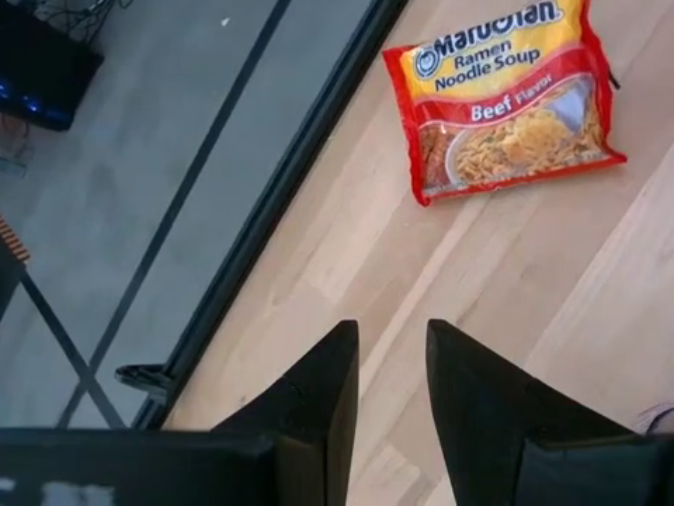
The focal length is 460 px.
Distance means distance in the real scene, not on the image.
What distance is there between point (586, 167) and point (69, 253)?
2.52m

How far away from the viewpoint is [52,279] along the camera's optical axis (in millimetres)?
2343

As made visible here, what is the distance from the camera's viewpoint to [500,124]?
29.5 centimetres

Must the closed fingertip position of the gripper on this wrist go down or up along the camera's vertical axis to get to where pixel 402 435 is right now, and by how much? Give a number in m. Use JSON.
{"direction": "down", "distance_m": 0.113}

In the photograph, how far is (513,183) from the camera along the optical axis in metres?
0.31

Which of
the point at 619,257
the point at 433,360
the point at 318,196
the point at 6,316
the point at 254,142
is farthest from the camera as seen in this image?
the point at 6,316

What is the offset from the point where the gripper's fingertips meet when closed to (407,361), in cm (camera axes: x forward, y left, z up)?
(22.9, -4.0, -6.1)

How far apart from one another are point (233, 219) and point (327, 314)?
1406 mm

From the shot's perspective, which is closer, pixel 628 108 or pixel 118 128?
pixel 628 108

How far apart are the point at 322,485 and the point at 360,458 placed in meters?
0.32

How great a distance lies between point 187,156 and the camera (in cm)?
194.4

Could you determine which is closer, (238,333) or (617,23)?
(617,23)

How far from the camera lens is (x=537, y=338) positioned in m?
0.29

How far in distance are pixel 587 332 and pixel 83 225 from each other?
8.081ft

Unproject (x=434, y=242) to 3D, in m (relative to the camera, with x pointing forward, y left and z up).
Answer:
(0.345, -0.074, 0.008)

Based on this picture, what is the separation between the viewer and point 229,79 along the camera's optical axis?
1900 millimetres

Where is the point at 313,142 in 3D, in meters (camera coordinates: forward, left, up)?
(0.412, 0.021, 0.099)

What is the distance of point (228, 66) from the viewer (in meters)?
1.92

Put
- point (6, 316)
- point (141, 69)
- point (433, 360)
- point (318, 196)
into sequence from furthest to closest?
point (6, 316) → point (141, 69) → point (318, 196) → point (433, 360)

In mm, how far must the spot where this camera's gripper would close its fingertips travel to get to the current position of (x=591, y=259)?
232

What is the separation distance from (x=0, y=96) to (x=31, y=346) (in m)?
1.33

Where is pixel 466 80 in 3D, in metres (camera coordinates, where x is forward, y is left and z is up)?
(0.302, -0.087, 0.115)

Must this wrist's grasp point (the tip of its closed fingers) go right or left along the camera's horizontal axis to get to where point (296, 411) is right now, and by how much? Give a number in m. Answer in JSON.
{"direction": "left", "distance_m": 0.018}

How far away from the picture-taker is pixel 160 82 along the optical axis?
216.9cm

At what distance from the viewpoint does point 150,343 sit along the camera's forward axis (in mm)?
1839

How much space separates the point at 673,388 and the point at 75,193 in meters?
2.67
